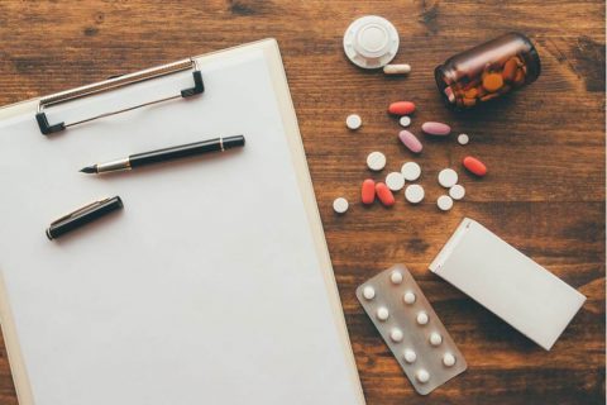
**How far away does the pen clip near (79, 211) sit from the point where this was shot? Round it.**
Relative to the camera, the pen clip near (79, 211) sits at a depth of 70 cm.

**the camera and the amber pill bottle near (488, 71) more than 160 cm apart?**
no

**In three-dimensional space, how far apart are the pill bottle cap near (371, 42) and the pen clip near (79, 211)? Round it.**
The distance from the pill bottle cap near (371, 42) to the pen clip near (79, 211) is 23 cm.

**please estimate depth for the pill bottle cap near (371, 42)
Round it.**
The distance between the lens and the pill bottle cap near (371, 42) is 71 cm.

